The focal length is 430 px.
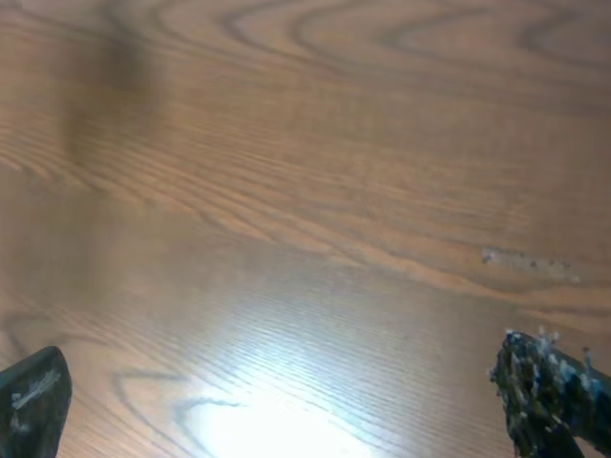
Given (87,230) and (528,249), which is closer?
(528,249)

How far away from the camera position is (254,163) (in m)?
0.490

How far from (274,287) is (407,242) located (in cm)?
14.9

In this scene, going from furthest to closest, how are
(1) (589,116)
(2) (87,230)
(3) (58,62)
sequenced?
(3) (58,62) → (2) (87,230) → (1) (589,116)

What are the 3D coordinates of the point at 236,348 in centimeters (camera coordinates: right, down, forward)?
(-7.8, 13.4, 47.5)

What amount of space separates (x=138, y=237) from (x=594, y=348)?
488 mm

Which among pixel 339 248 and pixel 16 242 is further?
pixel 16 242

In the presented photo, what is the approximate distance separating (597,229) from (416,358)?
0.649 feet

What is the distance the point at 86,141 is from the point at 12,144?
0.460 feet

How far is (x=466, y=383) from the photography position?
412mm

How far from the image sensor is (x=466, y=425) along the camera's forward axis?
40.9 centimetres

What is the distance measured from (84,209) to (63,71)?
20.9cm

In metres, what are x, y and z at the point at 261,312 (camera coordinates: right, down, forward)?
(-0.050, 0.093, 0.472)

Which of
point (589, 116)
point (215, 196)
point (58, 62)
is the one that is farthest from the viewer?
point (58, 62)

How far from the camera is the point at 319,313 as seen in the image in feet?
1.492

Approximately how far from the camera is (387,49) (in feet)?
1.517

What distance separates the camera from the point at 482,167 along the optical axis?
427 millimetres

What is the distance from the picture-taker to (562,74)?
0.416m

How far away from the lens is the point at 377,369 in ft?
1.425

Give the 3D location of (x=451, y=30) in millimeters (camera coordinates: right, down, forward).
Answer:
(148, -202, 447)

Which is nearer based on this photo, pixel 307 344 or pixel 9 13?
pixel 307 344

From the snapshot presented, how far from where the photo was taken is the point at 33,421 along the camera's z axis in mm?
79

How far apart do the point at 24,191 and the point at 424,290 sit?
55.5 cm
